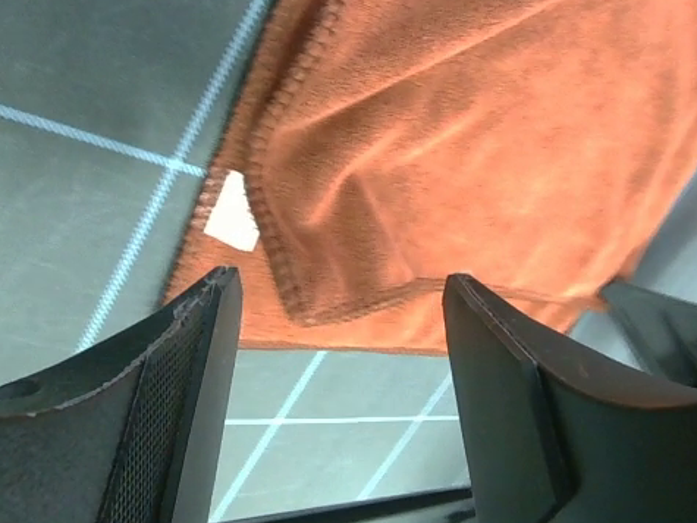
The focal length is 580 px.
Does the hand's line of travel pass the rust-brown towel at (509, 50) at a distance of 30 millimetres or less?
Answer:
no
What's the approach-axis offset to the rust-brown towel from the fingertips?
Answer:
~103 millimetres
